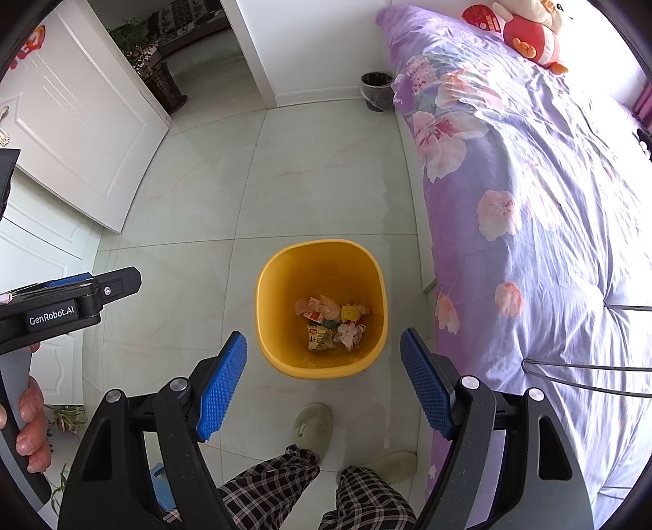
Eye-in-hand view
Behind pixel 445,245, at a greater camera distance, sits pixel 430,305, by 347 mm.
Behind pixel 443,417, at a greater camera distance, sits pixel 389,420, by 563 mm.
The photo places pixel 395,468 at a depth of 533 mm.
The depth at pixel 396,396 is 651 mm.
Measured from the camera, pixel 343,419 is 650 mm away.
From pixel 396,396 to pixel 389,420 it is 80 mm.
